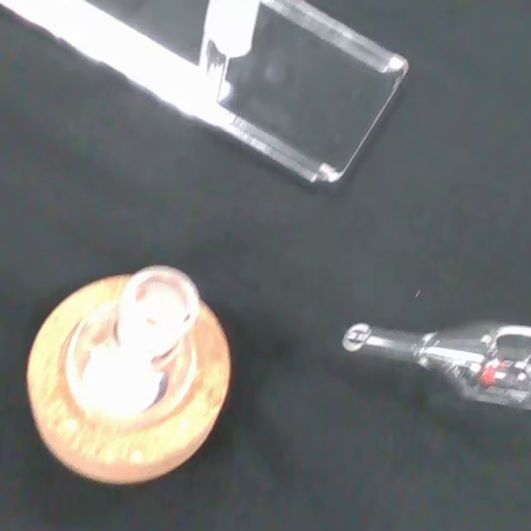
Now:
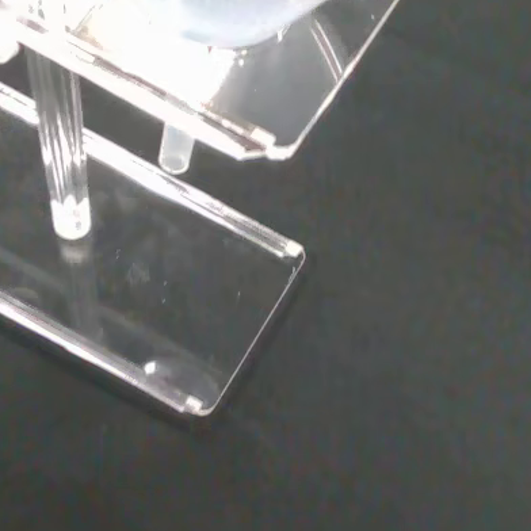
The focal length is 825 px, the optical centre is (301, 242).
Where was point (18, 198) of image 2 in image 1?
[170, 10]
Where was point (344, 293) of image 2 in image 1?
[440, 101]
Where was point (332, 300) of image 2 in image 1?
[430, 105]
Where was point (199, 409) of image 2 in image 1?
[327, 178]
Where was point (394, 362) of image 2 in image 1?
[483, 155]
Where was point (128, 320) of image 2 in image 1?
[266, 108]
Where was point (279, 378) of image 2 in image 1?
[390, 161]
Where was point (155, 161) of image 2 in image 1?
out of view
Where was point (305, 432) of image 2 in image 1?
[413, 201]
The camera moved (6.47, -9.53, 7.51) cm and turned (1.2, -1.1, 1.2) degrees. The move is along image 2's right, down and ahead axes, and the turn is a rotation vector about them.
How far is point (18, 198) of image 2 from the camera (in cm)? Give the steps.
Same point in image 1: (170, 10)
Lens distortion: small
With the camera's turn undone = (170, 10) rotated by (-1.2, 1.1, -1.2) degrees = (182, 32)
Shift in y = 32 − 198 = -166 px
Pixels from centre = 32 − 242 = -210 px
Depth = (focal length × move down − pixels from centre × move ahead) / shift = (825 × (-9.53) − (-210) × 7.51) / (-166) = (-7862.25 − (-1577.1)) / (-166) = -6285.15 / (-166) = 37.9 cm
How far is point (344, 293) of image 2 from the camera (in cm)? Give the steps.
Same point in image 1: (440, 101)
Lens distortion: small
With the camera's turn undone = (440, 101) rotated by (-1.2, 1.1, -1.2) degrees = (453, 115)
Shift in y = 115 − 293 = -178 px
Pixels from centre = 115 − 242 = -127 px
Depth = (focal length × move down − pixels from centre × move ahead) / shift = (825 × (-9.53) − (-127) × 7.51) / (-178) = (-7862.25 − (-953.77)) / (-178) = -6908.48 / (-178) = 38.8 cm
